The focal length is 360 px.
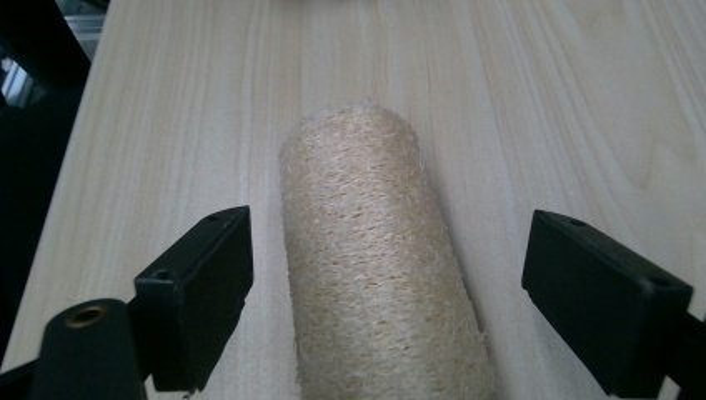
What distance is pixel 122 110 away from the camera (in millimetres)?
167

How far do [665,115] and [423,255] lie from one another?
136mm

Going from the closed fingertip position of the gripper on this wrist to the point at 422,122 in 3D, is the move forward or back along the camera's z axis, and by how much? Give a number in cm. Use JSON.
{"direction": "forward", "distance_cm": 4.2}

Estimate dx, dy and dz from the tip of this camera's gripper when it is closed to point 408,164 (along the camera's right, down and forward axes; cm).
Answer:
(0.7, -1.6, -1.4)

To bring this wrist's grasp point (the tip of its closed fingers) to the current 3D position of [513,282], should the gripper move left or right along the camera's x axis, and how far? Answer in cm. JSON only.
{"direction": "right", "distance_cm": 4.8}

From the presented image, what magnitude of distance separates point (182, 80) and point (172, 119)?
0.071 feet

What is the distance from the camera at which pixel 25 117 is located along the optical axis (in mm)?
269

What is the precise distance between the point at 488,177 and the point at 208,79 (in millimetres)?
134

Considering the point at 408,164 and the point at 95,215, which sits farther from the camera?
the point at 95,215

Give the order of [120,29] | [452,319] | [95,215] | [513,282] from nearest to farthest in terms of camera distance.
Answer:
[452,319], [513,282], [95,215], [120,29]

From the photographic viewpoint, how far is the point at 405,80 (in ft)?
0.534

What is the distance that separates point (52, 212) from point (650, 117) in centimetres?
25.0

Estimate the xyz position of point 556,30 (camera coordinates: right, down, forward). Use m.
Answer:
(0.095, -0.079, 0.168)

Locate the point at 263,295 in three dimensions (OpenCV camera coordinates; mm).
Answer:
(-32, 35, 131)

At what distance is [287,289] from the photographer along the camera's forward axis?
13.1 centimetres

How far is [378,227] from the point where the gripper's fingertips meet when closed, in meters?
0.026

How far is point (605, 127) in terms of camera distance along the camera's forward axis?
0.147 metres

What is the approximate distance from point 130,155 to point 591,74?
8.07 inches

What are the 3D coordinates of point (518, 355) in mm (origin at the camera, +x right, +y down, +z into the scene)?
(55, 51, 118)

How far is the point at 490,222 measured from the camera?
0.135 m

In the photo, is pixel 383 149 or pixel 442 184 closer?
pixel 383 149

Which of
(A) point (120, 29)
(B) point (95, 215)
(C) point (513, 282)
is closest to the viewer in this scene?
(C) point (513, 282)

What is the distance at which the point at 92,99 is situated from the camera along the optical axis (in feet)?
0.561

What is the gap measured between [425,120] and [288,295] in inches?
3.55

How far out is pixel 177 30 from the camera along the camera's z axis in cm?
18.5

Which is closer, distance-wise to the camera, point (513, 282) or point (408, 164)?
point (408, 164)

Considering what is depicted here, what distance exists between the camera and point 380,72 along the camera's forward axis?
0.543 feet
